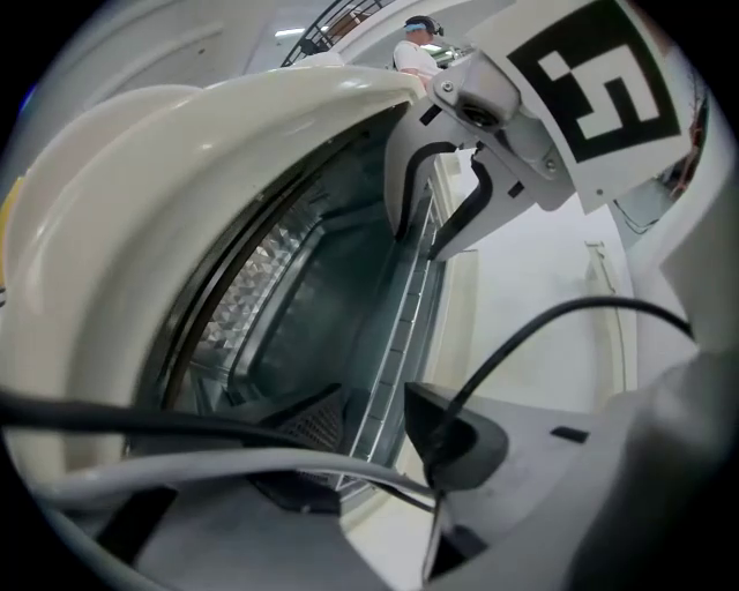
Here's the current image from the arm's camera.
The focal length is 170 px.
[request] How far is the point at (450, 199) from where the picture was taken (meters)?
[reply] 0.206
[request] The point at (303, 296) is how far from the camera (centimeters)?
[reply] 19.8
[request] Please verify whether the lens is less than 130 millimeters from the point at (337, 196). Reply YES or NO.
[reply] NO
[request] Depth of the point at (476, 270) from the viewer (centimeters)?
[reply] 25.5
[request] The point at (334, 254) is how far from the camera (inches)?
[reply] 8.5
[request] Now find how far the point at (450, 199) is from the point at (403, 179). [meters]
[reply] 0.134
